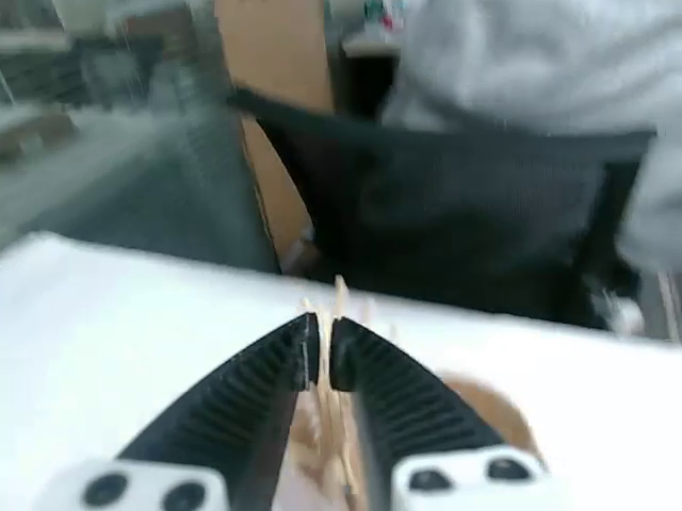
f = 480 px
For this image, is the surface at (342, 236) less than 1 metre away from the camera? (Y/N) Y
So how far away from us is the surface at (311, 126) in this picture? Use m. Around 0.519 metres
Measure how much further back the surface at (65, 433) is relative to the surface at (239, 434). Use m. Around 0.338 metres
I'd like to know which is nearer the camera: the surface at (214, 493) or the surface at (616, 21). The surface at (214, 493)
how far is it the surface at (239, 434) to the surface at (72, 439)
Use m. Around 0.415 metres
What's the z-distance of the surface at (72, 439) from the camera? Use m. Around 0.420 metres
